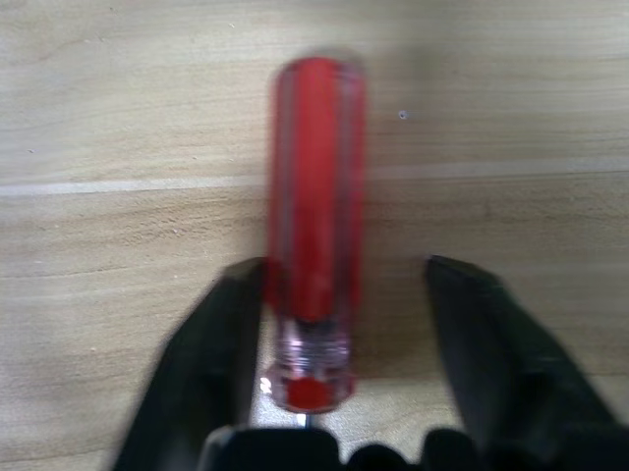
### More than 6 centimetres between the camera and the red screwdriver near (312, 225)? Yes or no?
Yes

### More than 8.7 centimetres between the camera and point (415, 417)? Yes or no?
Yes

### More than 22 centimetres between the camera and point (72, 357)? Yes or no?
No

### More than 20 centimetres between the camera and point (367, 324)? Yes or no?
No

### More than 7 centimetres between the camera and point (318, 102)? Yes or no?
Yes

